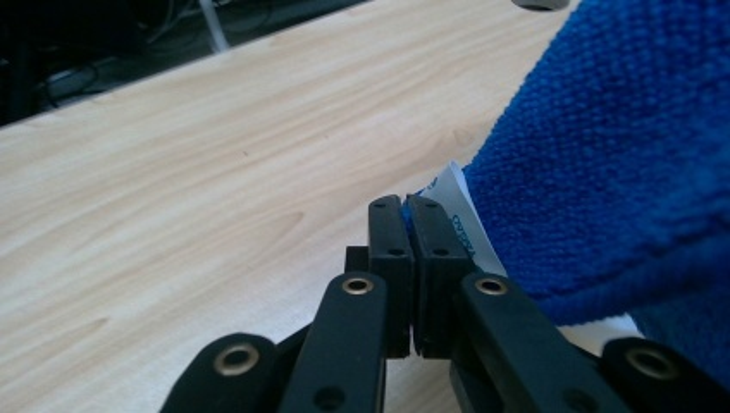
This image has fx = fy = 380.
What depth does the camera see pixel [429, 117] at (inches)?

9.2

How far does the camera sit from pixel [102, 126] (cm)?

24.4

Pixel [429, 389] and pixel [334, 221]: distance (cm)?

8.9

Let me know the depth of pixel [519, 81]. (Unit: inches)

10.0

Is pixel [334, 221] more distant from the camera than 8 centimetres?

Yes.

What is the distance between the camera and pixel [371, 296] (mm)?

69

